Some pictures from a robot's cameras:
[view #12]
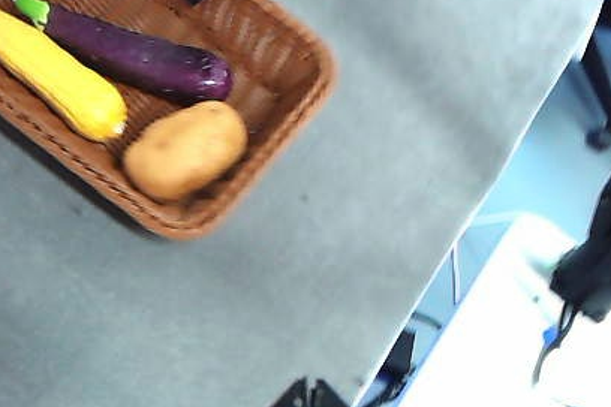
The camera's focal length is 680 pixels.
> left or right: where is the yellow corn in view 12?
left
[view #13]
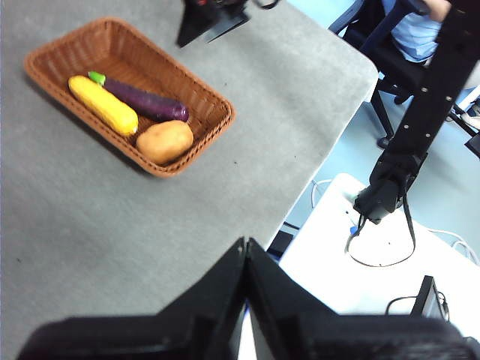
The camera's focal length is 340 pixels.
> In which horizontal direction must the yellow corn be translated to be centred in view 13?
right
